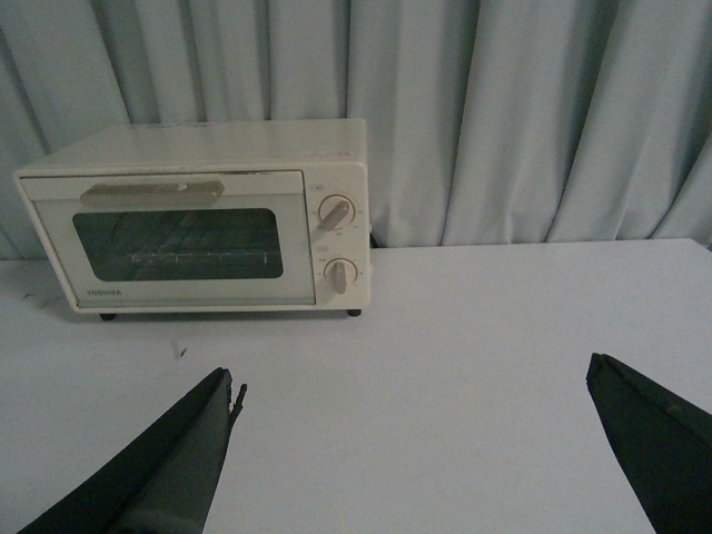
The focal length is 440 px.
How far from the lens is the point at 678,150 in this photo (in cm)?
58.8

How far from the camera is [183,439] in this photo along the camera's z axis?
0.08 meters

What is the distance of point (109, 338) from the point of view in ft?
1.66

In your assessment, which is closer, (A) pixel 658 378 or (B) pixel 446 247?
(A) pixel 658 378

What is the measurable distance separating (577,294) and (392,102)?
1.143 feet

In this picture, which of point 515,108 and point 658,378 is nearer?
point 658,378

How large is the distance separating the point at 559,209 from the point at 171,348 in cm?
53.1

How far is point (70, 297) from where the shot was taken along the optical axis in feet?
1.59

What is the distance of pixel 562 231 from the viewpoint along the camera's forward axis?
62.6 centimetres

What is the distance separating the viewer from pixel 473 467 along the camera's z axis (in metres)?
0.36

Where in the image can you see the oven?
[199, 223]

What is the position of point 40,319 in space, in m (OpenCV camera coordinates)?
(-0.386, 0.058, 0.536)

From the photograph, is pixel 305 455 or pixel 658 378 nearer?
pixel 305 455

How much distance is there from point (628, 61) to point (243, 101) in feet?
1.49

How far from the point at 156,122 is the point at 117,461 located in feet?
1.85

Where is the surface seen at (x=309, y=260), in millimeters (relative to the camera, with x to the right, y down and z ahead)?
(-48, -12, 459)

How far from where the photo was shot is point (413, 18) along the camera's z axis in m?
0.47

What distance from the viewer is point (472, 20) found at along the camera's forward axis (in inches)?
19.38
